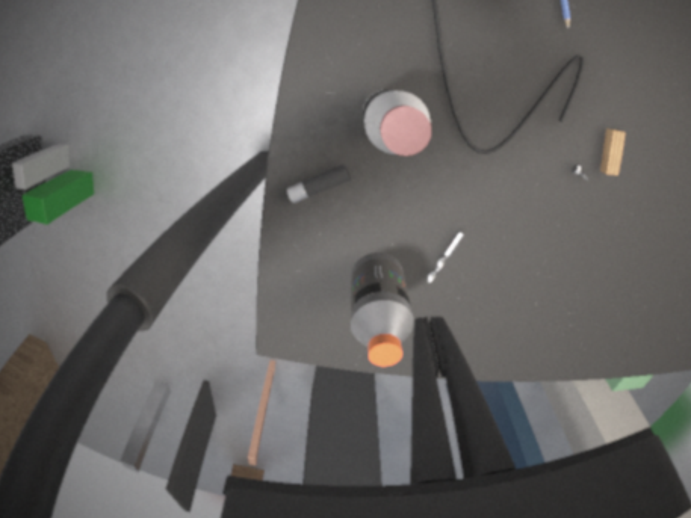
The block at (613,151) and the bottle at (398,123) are 12.3 in apart.
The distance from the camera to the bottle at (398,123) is 7.0 in.
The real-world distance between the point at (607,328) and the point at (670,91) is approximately 16.4 in.
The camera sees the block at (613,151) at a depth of 11.2 in.
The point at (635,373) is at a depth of 21.0 in.
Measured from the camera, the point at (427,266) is 15.3 in away.
